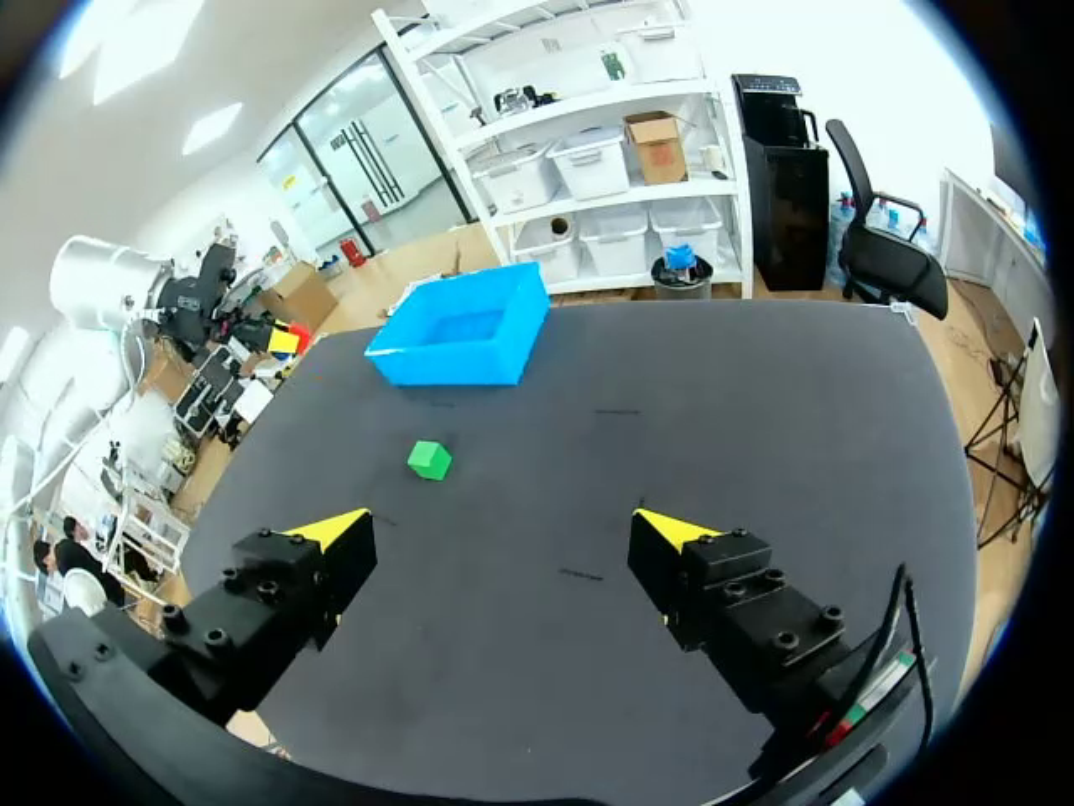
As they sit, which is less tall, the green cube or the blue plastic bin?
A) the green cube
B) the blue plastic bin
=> A
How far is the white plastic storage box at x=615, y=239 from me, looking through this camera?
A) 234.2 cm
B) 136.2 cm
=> B
